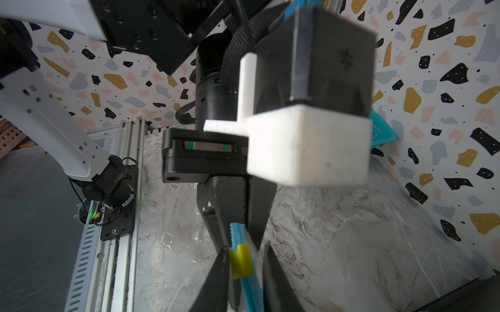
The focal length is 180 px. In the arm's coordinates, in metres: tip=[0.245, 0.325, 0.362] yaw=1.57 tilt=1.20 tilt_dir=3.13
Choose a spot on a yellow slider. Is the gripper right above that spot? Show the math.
Yellow slider: pixel (241, 260)
Where the gripper would land: (242, 304)
Error right in the picture ≈ -0.003 m
Error up in the picture ≈ -0.004 m
Picture right, in the arm's axes = (cos(yaw), sin(yaw)) = (cos(1.57), sin(1.57)) = (0.001, 1.000)
Picture up, in the arm's axes = (-sin(yaw), cos(yaw)) = (-1.000, 0.001)
Move = error right × picture right + error up × picture up = -0.003 × (0.001, 1.000) + (-0.004) × (-1.000, 0.001) = (0.004, -0.003) m
Target = tip + move = (0.245, 0.325) + (0.004, -0.003) = (0.249, 0.322) m
Length of the move = √(0.004² + (-0.003)²) = 0.005 m
Lined up (within 0.02 m)? 0.005 < 0.02, so yes
